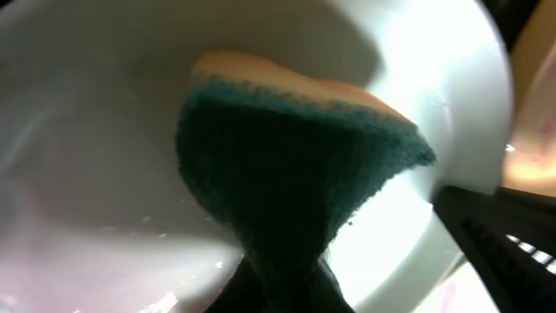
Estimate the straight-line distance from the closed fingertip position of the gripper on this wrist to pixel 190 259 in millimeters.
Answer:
39

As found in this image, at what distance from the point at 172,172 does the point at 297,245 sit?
0.046 metres

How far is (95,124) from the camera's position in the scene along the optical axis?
0.257 ft

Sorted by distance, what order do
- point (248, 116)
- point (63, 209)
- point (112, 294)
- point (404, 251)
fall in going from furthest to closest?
point (404, 251) → point (112, 294) → point (63, 209) → point (248, 116)

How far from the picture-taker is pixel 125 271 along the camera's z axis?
0.106 metres

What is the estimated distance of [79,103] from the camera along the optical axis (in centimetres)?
7.5

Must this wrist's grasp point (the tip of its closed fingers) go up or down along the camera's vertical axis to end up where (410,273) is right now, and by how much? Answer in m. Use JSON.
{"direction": "down", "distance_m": 0.028}

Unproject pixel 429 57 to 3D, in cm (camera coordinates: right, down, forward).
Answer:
(4.7, -3.1, 8.8)

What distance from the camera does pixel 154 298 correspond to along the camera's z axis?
0.377 feet

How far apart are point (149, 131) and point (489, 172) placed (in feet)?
0.404

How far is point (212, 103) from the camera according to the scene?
0.226 ft

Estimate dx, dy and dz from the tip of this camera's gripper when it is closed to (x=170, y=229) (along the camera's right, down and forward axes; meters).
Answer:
(-0.039, -0.007, 0.007)

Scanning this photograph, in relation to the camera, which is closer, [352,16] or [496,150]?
[352,16]

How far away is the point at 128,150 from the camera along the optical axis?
0.084 meters

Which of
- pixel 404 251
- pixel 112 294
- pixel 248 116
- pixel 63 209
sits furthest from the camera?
pixel 404 251

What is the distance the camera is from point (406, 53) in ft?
0.283

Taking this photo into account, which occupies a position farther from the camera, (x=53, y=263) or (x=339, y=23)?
(x=53, y=263)

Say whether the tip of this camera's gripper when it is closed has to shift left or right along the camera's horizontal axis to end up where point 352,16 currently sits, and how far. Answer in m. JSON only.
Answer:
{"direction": "right", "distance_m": 0.021}

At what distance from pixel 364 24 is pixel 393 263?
120 mm

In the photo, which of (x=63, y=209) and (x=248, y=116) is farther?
(x=63, y=209)

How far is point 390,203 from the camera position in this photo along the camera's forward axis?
0.124m

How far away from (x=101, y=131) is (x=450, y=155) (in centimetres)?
12.6

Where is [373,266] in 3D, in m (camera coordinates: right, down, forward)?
(0.047, 0.055, 0.142)

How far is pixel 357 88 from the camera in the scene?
9.1 centimetres

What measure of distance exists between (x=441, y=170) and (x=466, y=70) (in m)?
0.047

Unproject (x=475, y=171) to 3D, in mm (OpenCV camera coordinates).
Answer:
(78, 6, 112)
